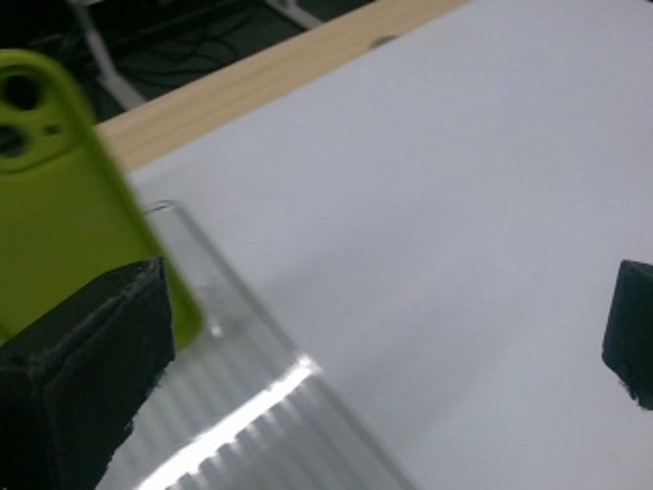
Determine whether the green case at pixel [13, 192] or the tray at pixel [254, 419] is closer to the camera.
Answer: That's the green case.
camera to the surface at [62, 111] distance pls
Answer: 16.0 centimeters or so.
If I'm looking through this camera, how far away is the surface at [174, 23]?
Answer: Around 175.2 centimeters.
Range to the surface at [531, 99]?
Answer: 36.0 centimeters.
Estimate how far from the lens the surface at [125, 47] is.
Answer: It's about 165.3 centimeters away.
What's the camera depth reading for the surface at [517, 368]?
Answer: 22.9 centimeters from the camera.
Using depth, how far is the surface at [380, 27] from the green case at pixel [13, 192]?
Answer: About 40.0 centimeters.
